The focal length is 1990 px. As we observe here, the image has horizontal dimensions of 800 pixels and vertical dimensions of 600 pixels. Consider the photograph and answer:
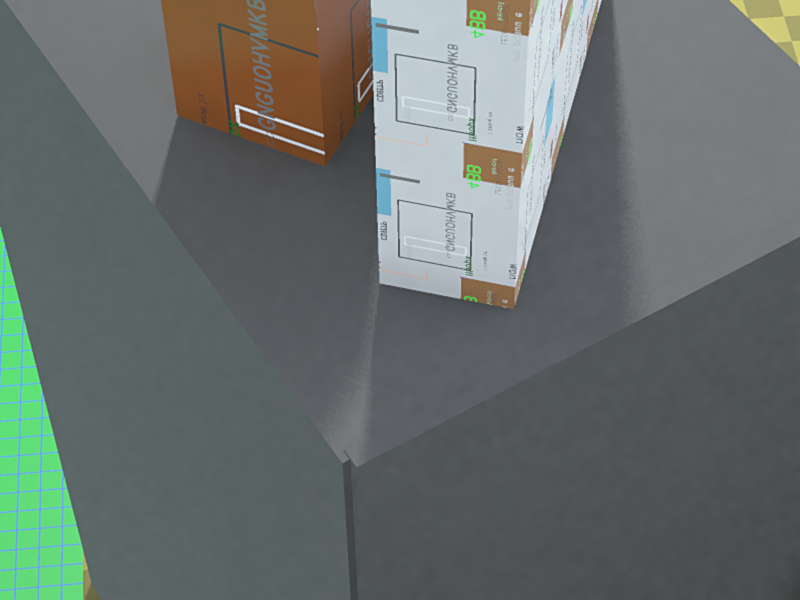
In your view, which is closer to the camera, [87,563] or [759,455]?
[759,455]

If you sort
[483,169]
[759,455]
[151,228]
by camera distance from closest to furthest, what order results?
[483,169], [151,228], [759,455]

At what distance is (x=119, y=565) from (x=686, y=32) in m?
0.625

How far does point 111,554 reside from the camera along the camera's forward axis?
135.6cm

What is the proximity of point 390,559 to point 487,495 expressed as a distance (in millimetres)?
48

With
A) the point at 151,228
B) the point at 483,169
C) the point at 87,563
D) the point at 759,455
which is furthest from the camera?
the point at 87,563

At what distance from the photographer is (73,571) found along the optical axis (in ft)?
7.518

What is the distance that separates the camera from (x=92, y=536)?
4.581ft

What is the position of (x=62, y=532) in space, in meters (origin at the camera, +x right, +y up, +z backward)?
(-0.393, -0.271, -2.325)

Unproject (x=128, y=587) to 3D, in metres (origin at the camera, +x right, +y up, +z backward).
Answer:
(-0.184, -0.195, -1.353)

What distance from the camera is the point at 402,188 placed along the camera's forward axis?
760 mm

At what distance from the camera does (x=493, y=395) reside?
30.44 inches

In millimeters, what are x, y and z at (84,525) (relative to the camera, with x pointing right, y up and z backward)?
(-223, -159, -1407)

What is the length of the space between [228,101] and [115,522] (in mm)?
504

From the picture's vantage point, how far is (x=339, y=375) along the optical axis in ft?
2.561

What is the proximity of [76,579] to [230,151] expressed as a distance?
1509 millimetres

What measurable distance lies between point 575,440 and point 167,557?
0.406 meters

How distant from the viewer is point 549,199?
2.746 ft

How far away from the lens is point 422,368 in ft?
2.567

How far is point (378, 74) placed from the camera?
71.6 centimetres

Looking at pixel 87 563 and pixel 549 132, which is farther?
pixel 87 563

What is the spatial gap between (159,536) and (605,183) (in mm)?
436

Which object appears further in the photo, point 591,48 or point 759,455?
point 759,455
